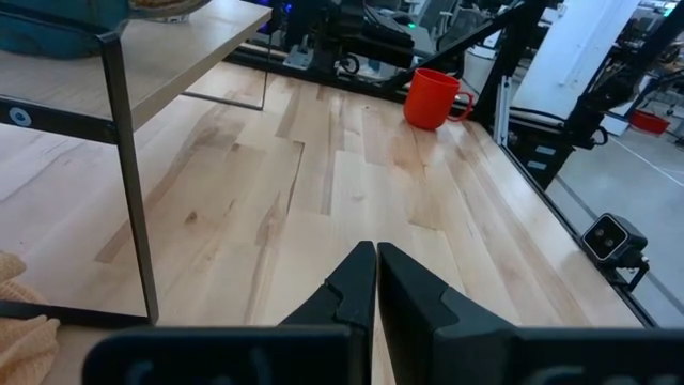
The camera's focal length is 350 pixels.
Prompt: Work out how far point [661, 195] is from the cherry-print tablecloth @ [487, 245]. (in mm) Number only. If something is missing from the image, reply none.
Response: none

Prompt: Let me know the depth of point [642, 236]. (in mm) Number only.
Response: 391

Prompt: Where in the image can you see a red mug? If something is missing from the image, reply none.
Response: [434, 98]

